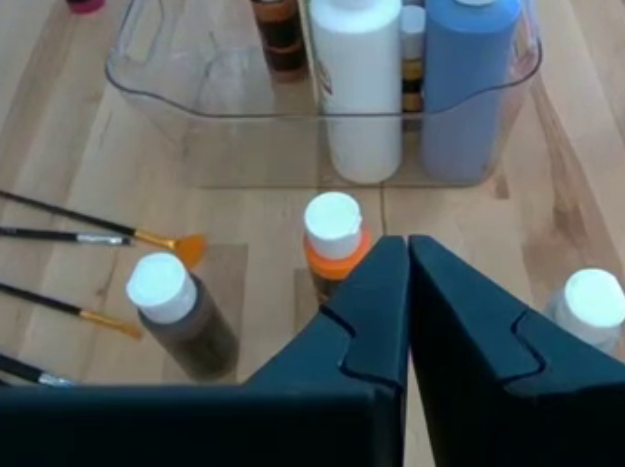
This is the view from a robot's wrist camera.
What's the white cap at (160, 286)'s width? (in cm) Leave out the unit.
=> 3.1
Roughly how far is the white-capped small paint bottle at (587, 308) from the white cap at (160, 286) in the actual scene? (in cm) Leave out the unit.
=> 18.6
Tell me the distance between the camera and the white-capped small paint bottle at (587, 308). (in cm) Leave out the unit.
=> 24.4
